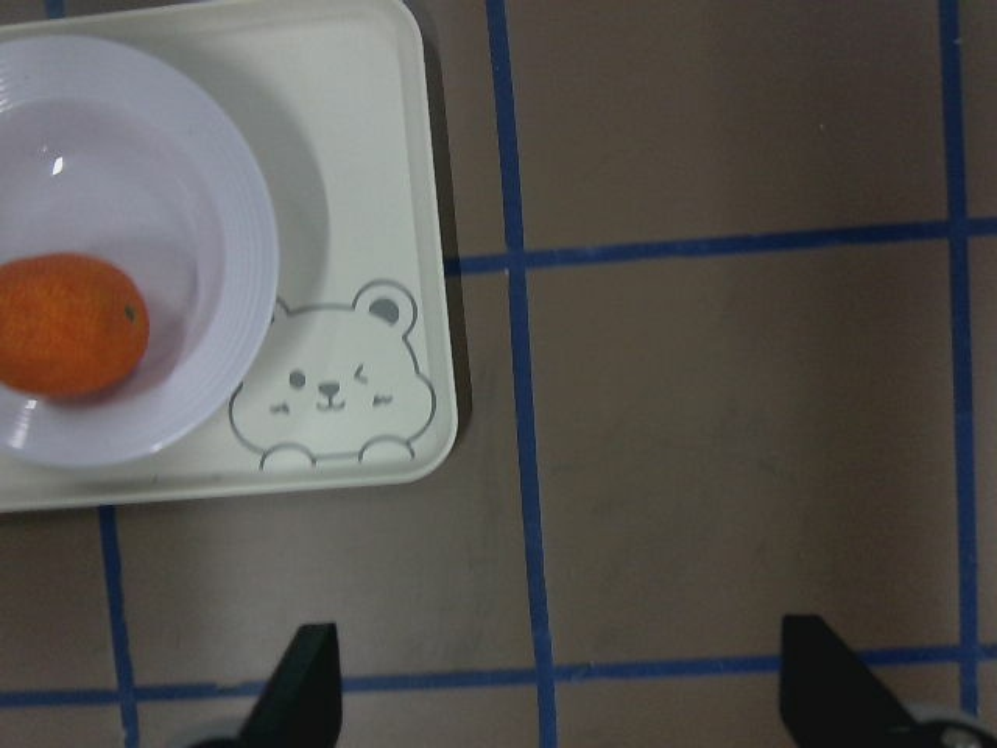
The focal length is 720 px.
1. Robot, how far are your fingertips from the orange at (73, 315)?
Around 307 mm.
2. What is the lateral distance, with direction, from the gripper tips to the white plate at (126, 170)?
217 mm left.
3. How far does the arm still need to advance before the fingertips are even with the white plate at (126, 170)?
Around 246 mm.
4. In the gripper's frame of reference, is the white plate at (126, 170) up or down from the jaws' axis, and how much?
147 mm up.
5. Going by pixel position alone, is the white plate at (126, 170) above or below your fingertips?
Above.
